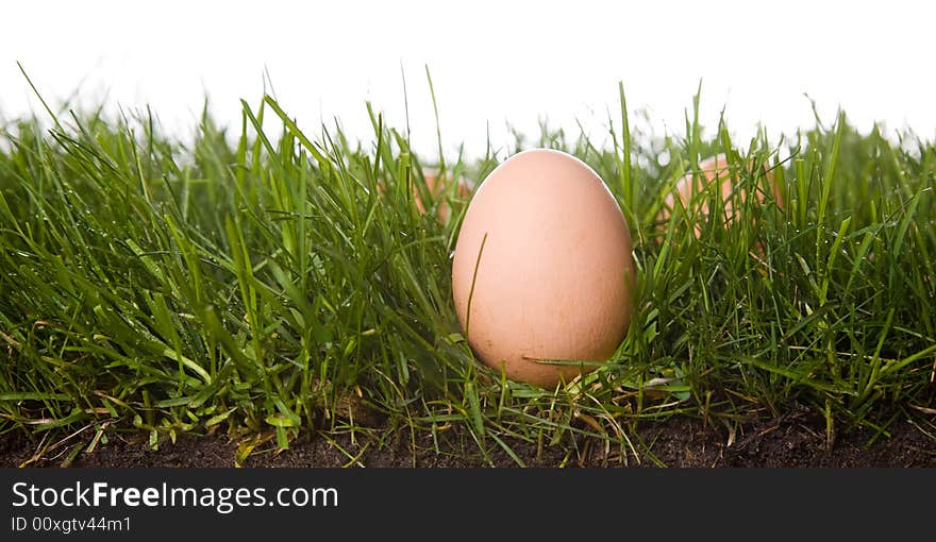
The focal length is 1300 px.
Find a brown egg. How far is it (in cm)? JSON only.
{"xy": [544, 268], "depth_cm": 30.2}
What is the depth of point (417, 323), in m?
0.32
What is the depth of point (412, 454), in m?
0.30
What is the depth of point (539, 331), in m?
0.30
